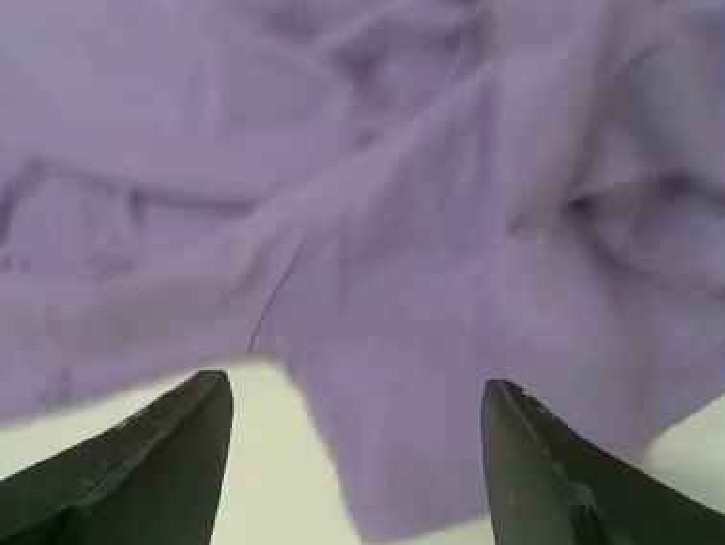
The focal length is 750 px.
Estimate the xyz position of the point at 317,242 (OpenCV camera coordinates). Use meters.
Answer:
(-0.016, -0.010, 0.274)

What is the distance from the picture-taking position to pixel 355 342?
29.0 centimetres

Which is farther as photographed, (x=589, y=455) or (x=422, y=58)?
(x=422, y=58)

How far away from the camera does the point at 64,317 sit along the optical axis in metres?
0.350

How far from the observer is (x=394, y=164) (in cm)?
25.0

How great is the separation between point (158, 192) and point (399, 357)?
0.435ft

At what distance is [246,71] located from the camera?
0.318 meters

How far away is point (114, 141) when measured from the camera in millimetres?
342

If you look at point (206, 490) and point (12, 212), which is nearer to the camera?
point (206, 490)

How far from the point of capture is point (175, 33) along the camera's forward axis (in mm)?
335

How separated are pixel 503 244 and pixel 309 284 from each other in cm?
7.6

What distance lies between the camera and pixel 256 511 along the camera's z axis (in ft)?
1.010

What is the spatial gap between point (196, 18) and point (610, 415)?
0.773 feet

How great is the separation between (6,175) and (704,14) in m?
0.316

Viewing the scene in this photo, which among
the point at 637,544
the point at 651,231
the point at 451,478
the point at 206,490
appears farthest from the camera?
the point at 451,478

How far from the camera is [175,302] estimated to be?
30.9cm

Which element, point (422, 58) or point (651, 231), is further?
point (422, 58)

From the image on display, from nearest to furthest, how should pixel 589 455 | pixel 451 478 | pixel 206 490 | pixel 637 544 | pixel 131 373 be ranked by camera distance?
pixel 637 544 → pixel 589 455 → pixel 206 490 → pixel 451 478 → pixel 131 373

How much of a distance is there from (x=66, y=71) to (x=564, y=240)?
0.258 meters

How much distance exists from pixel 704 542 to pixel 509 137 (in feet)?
0.446

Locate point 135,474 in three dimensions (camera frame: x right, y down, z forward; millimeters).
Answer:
(-30, 27, 98)

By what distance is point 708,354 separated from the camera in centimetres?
23.8

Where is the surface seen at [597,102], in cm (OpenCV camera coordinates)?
(5.8, -4.1, 18.5)
